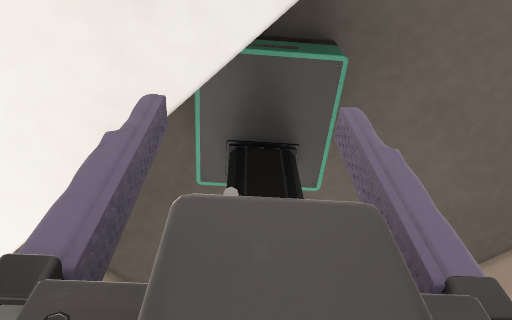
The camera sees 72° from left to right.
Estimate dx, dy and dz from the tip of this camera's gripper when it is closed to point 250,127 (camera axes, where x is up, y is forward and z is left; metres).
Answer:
(0.072, 0.827, 0.014)

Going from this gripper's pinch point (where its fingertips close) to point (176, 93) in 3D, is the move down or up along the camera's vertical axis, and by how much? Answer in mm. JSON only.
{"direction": "up", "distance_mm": 57}

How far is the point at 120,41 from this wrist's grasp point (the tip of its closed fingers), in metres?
0.28

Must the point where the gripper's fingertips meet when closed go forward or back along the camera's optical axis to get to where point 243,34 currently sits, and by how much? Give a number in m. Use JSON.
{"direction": "forward", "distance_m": 0.207}

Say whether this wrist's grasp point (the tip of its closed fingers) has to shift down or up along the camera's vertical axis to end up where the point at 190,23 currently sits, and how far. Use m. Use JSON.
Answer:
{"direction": "up", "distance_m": 0.123}

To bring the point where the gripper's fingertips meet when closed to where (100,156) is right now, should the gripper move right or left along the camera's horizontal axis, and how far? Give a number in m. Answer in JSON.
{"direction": "left", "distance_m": 0.049}

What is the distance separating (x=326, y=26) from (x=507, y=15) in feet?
1.82

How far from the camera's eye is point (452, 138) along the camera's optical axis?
1.30m

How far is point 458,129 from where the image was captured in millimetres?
1284

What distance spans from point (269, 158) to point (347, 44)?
1.528 feet

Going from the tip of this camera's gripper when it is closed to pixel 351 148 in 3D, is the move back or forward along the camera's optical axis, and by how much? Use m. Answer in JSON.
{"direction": "back", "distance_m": 0.024}

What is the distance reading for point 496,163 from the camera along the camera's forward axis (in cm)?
136.8

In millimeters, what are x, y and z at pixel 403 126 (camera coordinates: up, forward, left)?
(122, 1273, -537)

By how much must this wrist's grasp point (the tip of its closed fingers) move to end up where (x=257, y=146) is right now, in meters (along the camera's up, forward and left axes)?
(0.018, 0.843, -0.006)

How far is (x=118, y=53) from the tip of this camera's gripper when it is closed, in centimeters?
28.0

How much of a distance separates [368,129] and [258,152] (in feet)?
2.77

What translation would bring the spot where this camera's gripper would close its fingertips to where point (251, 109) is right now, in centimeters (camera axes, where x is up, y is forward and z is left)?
(11.9, 79.7, 1.1)

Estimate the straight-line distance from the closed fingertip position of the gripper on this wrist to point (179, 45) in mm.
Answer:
250

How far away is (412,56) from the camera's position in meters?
1.14

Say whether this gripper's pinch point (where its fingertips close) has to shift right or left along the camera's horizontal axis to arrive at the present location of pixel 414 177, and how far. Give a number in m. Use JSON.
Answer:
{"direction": "right", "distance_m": 0.055}
